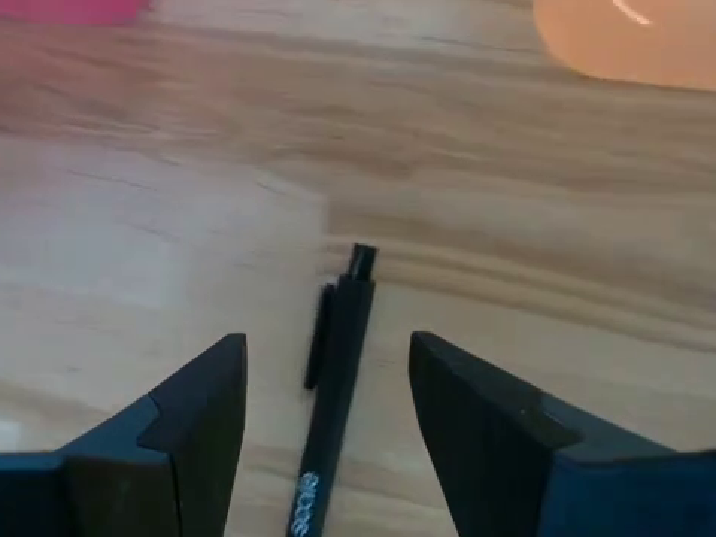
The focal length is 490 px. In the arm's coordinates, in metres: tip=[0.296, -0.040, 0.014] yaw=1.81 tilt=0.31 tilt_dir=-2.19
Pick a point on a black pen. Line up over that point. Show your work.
Black pen: pixel (336, 337)
Spot straight below the gripper: (344, 327)
Offset right in the picture ≈ -0.002 m
Offset up in the picture ≈ -0.003 m
Picture right, in the arm's axes = (cos(yaw), sin(yaw)) = (cos(1.81), sin(1.81)) = (-0.237, 0.972)
Picture up, in the arm's axes = (-sin(yaw), cos(yaw)) = (-0.972, -0.237)
Move = offset right × picture right + offset up × picture up = -0.002 × (-0.237, 0.972) + (-0.003) × (-0.972, -0.237) = (0.003, -0.001) m
Target = tip + move = (0.296, -0.040) + (0.003, -0.001) = (0.299, -0.041) m
Distance to move = √(0.003² + (-0.001)²) = 0.003 m
Already lined up (within 0.02 m)? 0.003 < 0.02, so yes
